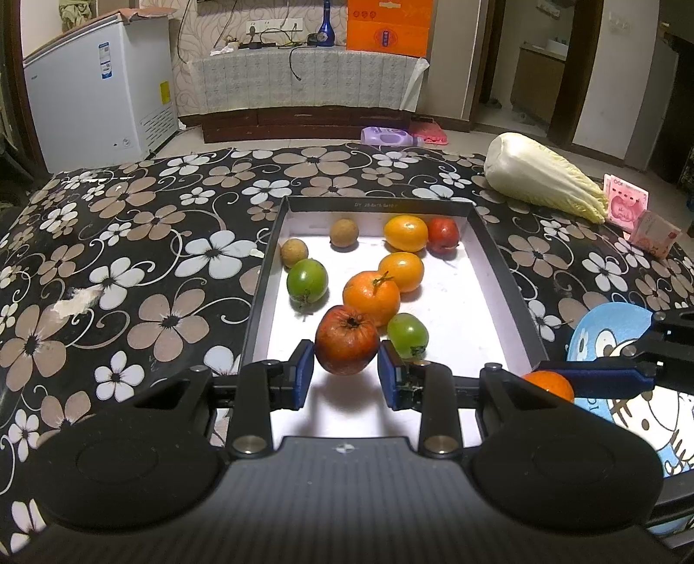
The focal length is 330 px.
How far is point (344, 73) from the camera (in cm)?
140.8
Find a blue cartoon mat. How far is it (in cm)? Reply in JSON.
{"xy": [616, 330], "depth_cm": 20.9}
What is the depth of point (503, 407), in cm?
7.1
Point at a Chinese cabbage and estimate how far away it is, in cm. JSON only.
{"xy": [542, 182], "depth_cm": 34.5}
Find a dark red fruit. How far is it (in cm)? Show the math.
Position in the image: (346, 345)
Opposite edges: (330, 372), (360, 312)
Apparent size = sqrt((360 - 330)**2 + (372 - 312)**2) = 67 px
Actual size ~ 3.3 cm
Depth = focal length * actual size / apparent size = 330 * 3.3 / 67 = 16.3 cm
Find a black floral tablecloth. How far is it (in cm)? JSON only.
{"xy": [152, 260], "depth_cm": 27.0}
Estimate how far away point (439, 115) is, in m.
1.954
